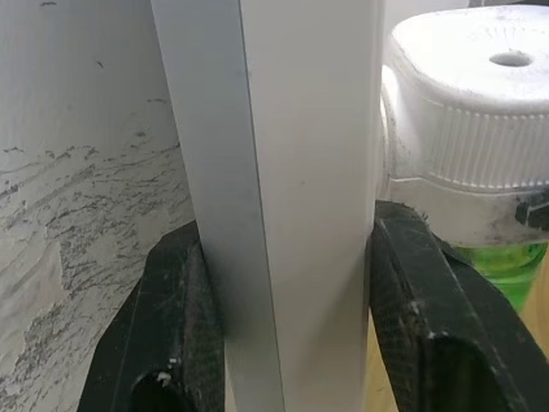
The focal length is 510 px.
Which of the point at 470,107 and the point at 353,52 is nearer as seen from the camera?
the point at 353,52

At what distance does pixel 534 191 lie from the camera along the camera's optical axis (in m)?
0.10

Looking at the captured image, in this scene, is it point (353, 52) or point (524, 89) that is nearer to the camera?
point (353, 52)

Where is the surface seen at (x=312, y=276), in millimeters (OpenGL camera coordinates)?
(6, -11, -81)

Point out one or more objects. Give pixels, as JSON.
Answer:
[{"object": "green liquid bottle", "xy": [505, 265]}]

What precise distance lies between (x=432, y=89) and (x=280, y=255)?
0.141ft

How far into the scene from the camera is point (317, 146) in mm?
71

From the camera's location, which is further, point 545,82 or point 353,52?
point 545,82

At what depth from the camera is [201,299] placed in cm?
8.0

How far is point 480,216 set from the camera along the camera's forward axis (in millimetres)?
104

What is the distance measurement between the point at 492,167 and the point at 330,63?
5.3cm

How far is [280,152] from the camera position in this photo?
69 mm

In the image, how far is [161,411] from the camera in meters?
0.06

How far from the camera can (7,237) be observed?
0.12 meters

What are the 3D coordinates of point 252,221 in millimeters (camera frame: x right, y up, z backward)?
(-3, -2, -75)

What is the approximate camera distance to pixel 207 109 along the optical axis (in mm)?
69
